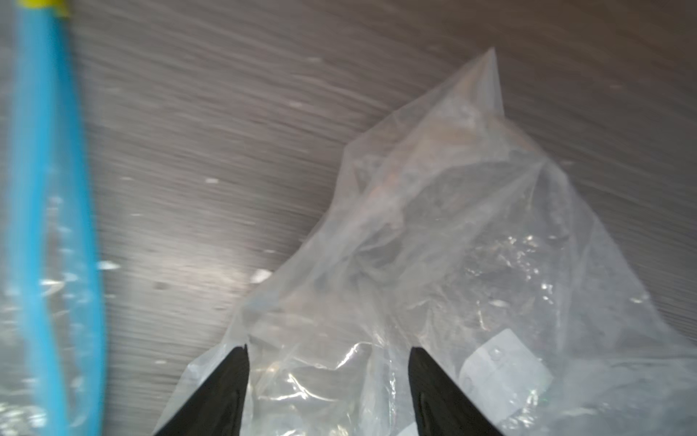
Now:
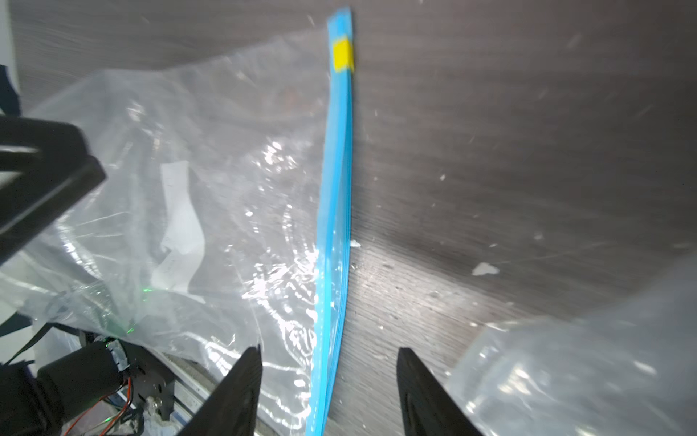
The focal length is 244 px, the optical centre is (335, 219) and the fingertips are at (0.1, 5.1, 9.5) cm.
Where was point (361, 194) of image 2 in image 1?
[107, 199]
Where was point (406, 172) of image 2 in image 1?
[168, 172]
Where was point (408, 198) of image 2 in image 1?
[174, 205]
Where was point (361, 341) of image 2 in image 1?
[136, 386]
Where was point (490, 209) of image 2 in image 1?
[265, 215]
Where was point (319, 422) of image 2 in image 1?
out of view
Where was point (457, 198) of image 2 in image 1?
[231, 204]
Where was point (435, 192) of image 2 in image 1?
[206, 197]
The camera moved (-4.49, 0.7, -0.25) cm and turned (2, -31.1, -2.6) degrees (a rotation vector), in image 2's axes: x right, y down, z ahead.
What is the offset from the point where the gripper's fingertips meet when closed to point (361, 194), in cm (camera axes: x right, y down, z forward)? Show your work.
Match in image 1: (107, 199)
Lens distortion: small
Corrected for the turn = (107, 199) rotated by (-2, 31.1, 2.6) degrees = (284, 207)
Disparity in x = 284 - 361 = -77 px
Pixels from centre = 284 - 335 = -51 px
Depth = (focal length * move right - pixels from centre * move ahead) / disparity = (244 * (-4.49) - (-51) * (-0.25)) / (-77) = (-1095.56 - 12.75) / (-77) = -1108.31 / (-77) = 14.4 cm
Right of the camera = (x - centre x) * depth / focal length = (361 - 335) * 14.4 / 244 = 1.5 cm
Down from the camera = (y - centre y) * depth / focal length = (194 - 219) * 14.4 / 244 = -1.5 cm
Offset = (right, down, depth) - fingertips = (1.5, -1.5, 14.4) - (0.1, 5.1, 9.5) = (1.4, -6.6, 4.9) cm
Between the fingers? no
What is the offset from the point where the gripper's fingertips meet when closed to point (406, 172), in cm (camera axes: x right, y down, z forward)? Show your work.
Match in image 1: (168, 172)
Lens distortion: small
Corrected for the turn = (168, 172) rotated by (-2, 31.1, 2.6) degrees = (323, 185)
Disparity in x = 323 - 406 = -83 px
Pixels from centre = 323 - 335 = -12 px
Depth = (focal length * move right - pixels from centre * move ahead) / disparity = (244 * (-4.49) - (-12) * (-0.25)) / (-83) = (-1095.56 - 3) / (-83) = -1098.56 / (-83) = 13.2 cm
Right of the camera ≈ 3.9 cm
Down from the camera ≈ -2.4 cm
Offset = (right, down, depth) - fingertips = (3.9, -2.4, 13.2) - (0.1, 5.1, 9.5) = (3.8, -7.5, 3.7) cm
Between the fingers? no
